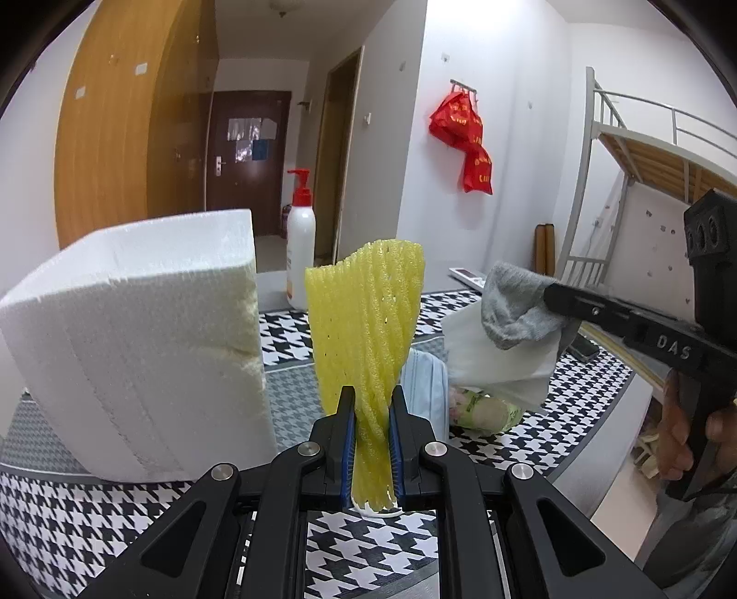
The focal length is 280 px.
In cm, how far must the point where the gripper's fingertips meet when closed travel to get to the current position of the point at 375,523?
11.0

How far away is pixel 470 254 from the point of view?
1770 mm

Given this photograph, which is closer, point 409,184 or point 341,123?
point 409,184

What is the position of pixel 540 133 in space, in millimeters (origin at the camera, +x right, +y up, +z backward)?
(1281, 1410, -1510)

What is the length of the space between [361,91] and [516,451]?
7.312 feet

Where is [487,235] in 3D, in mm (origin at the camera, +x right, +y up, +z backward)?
(794, 580, -1757)

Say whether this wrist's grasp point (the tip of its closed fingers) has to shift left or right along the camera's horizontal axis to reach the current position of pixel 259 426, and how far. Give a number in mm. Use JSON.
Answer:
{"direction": "left", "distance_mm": 68}

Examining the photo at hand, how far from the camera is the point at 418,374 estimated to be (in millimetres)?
226

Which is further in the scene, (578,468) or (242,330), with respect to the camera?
(578,468)

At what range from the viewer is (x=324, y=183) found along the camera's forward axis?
2548mm

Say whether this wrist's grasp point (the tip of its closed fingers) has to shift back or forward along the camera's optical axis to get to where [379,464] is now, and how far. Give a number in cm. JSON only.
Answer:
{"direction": "back", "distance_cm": 3.0}

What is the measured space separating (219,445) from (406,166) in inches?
57.22

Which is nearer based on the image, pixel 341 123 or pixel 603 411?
pixel 603 411

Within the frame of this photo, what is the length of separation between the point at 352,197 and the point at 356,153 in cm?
33.2

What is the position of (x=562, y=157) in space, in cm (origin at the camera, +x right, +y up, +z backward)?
(165.5, 140.1, -172.3)

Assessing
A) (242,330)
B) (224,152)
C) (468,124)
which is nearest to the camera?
(242,330)

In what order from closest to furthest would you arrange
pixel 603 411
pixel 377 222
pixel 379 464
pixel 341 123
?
pixel 379 464 → pixel 603 411 → pixel 377 222 → pixel 341 123

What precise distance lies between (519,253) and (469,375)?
2211 millimetres

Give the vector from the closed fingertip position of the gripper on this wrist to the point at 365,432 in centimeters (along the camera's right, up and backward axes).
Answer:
(-0.1, -0.6, 3.3)

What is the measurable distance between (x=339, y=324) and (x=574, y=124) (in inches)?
111.25

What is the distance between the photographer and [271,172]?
10.464 ft

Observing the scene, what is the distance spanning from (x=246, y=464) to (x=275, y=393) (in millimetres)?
97

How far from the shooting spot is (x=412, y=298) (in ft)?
0.330

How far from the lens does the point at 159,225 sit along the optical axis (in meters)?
0.198

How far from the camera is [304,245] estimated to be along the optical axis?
36.1cm

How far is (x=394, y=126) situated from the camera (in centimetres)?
130.2

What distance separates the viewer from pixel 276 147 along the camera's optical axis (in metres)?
3.041
